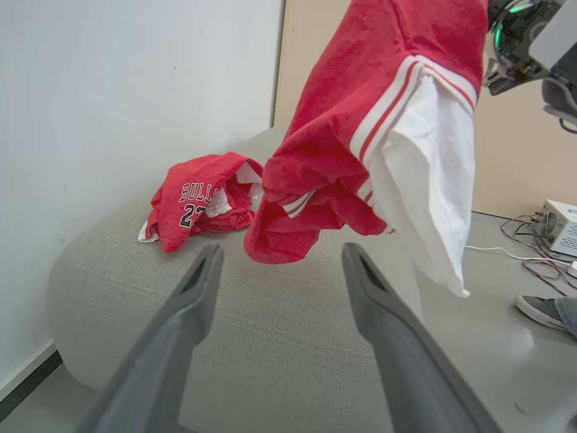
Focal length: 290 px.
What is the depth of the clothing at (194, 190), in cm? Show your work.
Physical size ≈ 10.6 cm
Endpoints: (185, 162), (208, 230)
Apparent size = √((208 − 185)² + (230 − 162)²) = 72 px
Distance from the camera = focal length × physical size / apparent size = 290 × 10.6 / 72 = 42.7 cm
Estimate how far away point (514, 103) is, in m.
1.228
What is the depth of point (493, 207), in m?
1.450
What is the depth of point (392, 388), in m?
0.067
